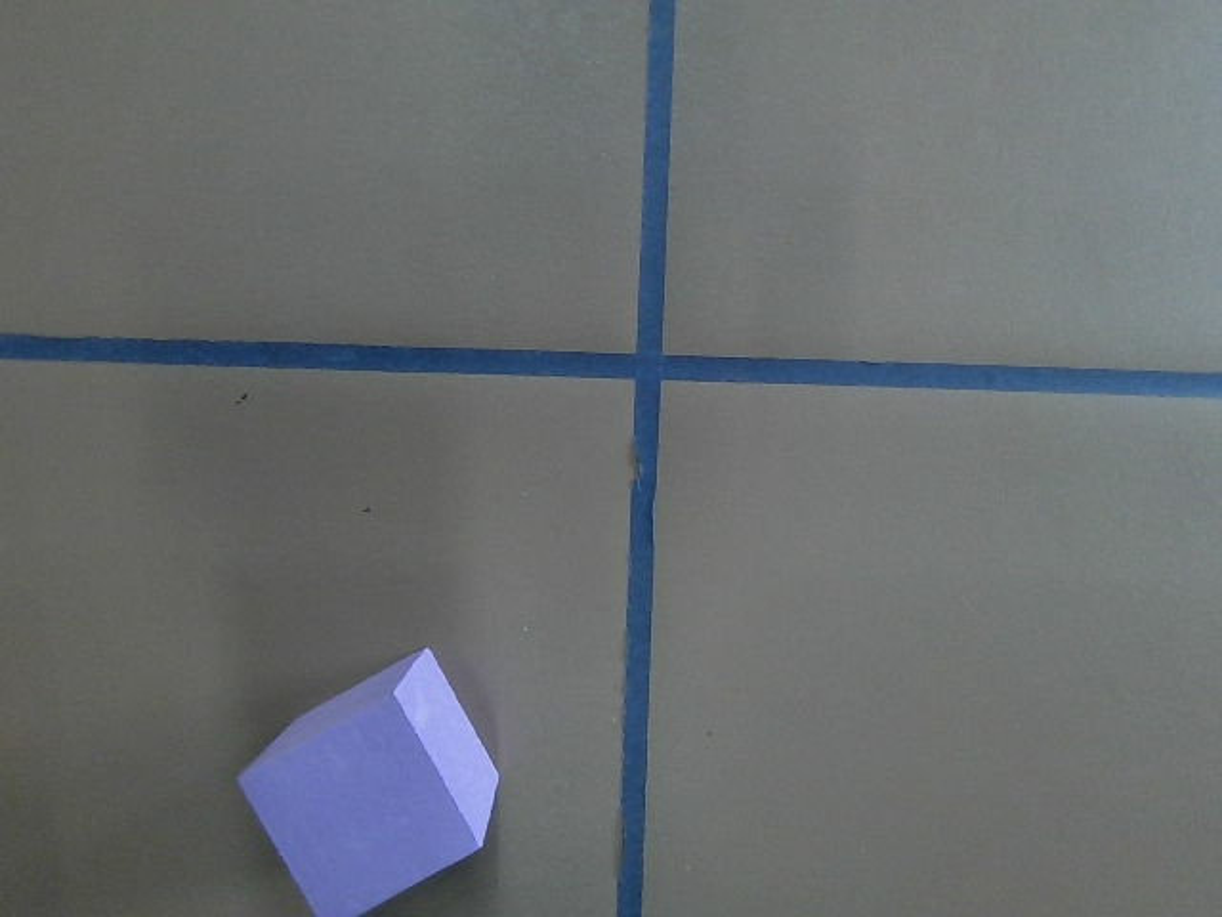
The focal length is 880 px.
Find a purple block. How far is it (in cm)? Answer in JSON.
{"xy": [375, 782], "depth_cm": 29.2}
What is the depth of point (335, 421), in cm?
34.5
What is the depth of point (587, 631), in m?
0.352
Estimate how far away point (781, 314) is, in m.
0.349
